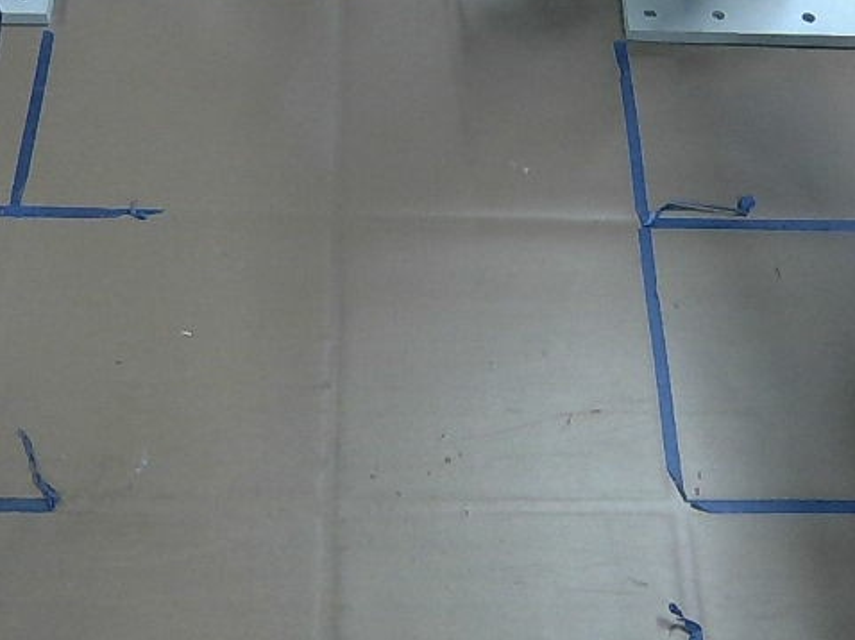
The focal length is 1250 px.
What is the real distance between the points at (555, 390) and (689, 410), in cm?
9.8
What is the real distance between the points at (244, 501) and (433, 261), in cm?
23.6
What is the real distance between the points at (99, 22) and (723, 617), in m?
0.690
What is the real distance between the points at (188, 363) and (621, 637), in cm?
35.9
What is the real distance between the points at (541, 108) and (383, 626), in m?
0.454
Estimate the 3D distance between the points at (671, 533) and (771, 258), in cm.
25.1
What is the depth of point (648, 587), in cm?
83.4
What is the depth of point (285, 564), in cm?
82.9
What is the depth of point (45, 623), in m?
0.804
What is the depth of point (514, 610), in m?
0.825
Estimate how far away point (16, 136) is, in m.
0.994
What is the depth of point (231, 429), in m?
0.874
